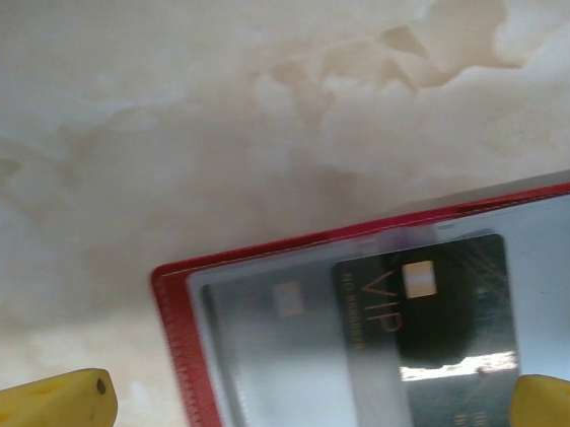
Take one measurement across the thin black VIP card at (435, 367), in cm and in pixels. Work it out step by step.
Real span ≈ 5.7 cm
Edge pixels: (351, 380), (516, 356)
Apparent span = √((516 - 351)² + (380 - 356)²) = 167 px
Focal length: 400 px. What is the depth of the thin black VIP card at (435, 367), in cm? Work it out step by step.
Distance from the camera = focal length × real span / apparent span = 400 × 5.7 / 167 = 13.7 cm
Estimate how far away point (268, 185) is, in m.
0.130
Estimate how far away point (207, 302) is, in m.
0.134
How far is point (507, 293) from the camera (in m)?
0.132
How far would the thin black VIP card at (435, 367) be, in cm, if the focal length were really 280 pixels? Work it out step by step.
Distance from the camera = focal length × real span / apparent span = 280 × 5.7 / 167 = 9.6 cm
